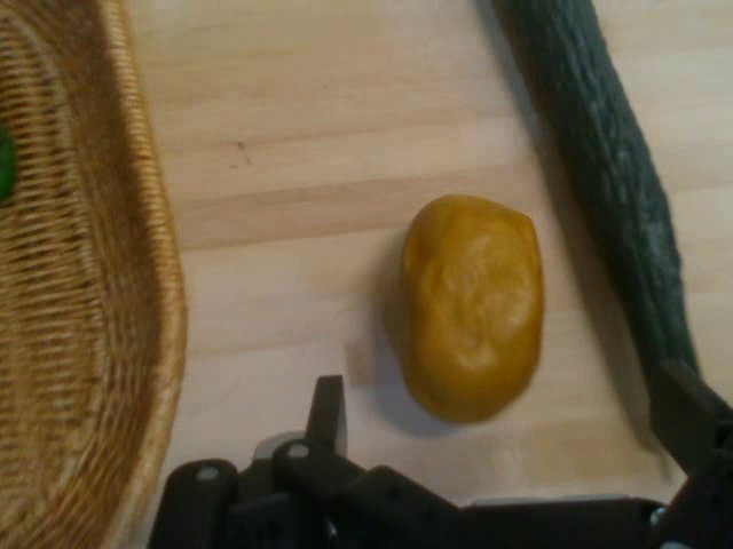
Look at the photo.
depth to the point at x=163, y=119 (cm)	32.2
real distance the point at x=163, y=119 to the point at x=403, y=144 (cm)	11.2
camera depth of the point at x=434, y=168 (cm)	32.2
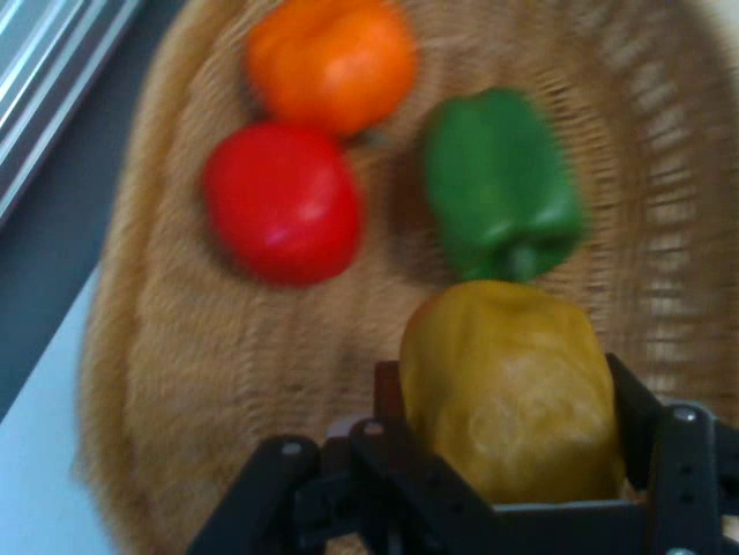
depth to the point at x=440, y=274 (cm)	31.3
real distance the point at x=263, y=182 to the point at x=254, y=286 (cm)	5.4
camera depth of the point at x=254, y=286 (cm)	29.9
